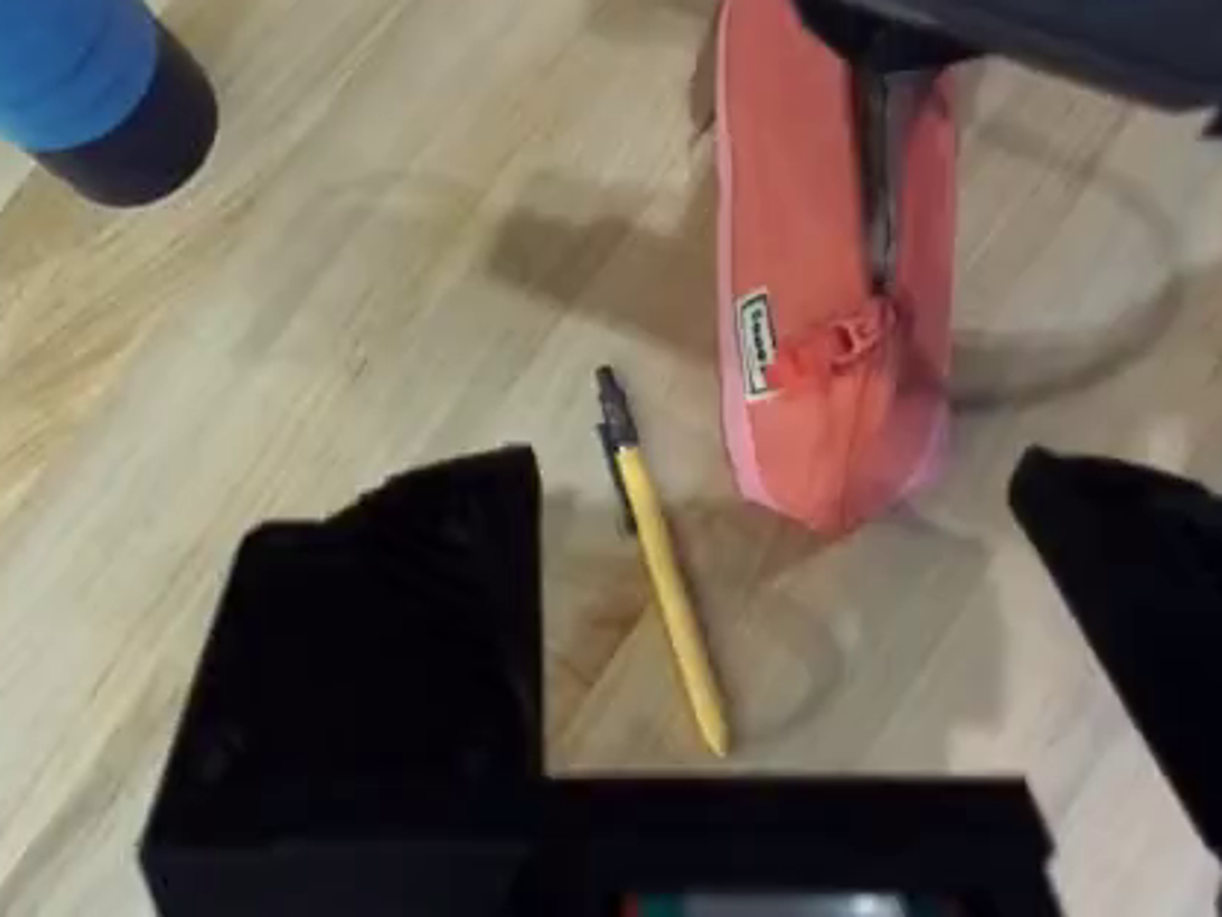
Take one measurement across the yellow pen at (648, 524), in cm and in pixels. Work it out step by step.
Real size ≈ 14.6 cm
Edges: (598, 372), (725, 754)
Size in pixels = sqrt((725 - 598)^2 + (754 - 372)^2) = 403 px
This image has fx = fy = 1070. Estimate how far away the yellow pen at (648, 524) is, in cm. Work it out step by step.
Distance from the camera = focal length * real size / size in pixels = 1070 * 14.6 / 403 = 38.8 cm
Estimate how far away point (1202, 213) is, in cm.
40.6
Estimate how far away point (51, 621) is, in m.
0.419
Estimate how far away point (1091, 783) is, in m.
0.370
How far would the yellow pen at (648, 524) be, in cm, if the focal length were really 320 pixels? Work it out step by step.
Distance from the camera = focal length * real size / size in pixels = 320 * 14.6 / 403 = 11.6 cm
